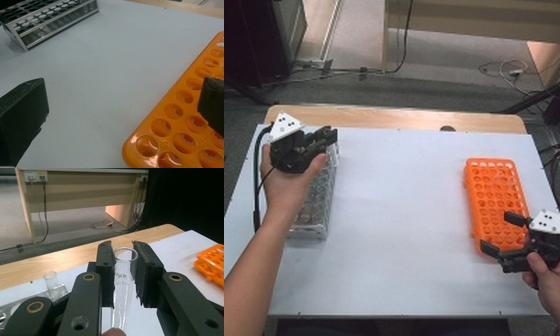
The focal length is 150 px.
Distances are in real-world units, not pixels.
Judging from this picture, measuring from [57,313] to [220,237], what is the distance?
50.93 inches

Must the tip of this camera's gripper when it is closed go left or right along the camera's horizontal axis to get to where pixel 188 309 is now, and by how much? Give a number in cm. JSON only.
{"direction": "right", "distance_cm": 2.1}

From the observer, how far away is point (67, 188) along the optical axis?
140.5cm

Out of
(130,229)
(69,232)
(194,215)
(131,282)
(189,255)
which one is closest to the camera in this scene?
(131,282)

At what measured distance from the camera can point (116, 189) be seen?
1680 millimetres

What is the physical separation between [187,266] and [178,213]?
1073 millimetres

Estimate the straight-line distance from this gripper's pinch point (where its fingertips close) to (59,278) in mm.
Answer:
253

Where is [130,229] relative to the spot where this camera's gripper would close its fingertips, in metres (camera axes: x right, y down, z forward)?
(0.195, -0.244, 1.567)

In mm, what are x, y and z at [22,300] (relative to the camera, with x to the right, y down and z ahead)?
(-166, 90, 272)

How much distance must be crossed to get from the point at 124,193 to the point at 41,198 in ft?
2.966

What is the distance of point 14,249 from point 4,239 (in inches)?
9.87

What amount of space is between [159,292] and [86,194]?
160.7cm

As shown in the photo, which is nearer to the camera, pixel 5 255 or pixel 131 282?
pixel 131 282

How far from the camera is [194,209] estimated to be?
3.993 ft

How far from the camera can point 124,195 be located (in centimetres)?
178.0

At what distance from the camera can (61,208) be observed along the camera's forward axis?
4.897 ft

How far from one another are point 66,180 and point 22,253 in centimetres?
78.0

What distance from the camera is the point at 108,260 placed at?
3.44 inches

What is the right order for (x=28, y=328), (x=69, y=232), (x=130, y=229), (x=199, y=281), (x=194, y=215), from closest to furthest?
(x=28, y=328), (x=199, y=281), (x=194, y=215), (x=130, y=229), (x=69, y=232)

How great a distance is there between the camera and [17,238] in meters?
1.585

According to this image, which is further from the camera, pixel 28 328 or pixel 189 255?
pixel 189 255

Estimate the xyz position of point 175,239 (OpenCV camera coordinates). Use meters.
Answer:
(0.222, -0.045, 0.540)

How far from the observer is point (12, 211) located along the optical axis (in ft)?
6.841

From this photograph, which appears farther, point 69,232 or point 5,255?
point 69,232

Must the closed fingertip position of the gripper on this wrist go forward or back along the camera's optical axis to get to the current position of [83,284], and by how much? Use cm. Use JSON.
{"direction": "back", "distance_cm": 4.3}

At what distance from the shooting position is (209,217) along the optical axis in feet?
3.709

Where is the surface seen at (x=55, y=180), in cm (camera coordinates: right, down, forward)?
(-49.6, -62.4, 131.2)
